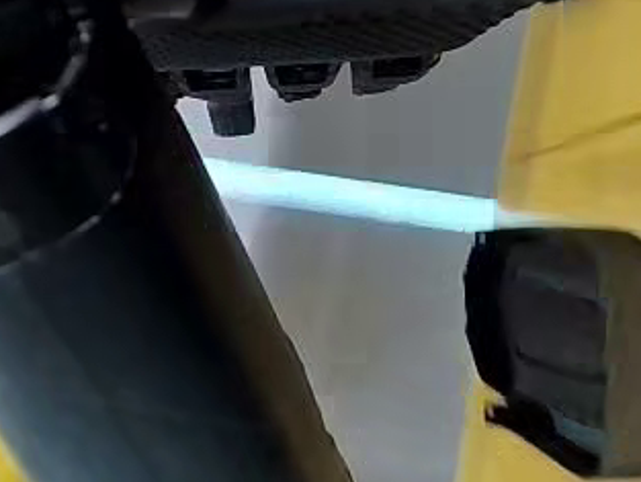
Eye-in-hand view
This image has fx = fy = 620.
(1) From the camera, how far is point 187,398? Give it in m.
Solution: Roughly 0.072 meters.
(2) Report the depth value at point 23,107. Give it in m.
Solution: Roughly 0.053 meters.
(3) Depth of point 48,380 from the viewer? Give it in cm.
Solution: Roughly 6.5 centimeters.
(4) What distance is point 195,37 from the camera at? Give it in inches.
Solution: Roughly 2.7 inches.
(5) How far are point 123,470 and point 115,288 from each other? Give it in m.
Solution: Roughly 0.023 meters.
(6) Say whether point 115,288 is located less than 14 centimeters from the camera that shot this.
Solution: Yes.
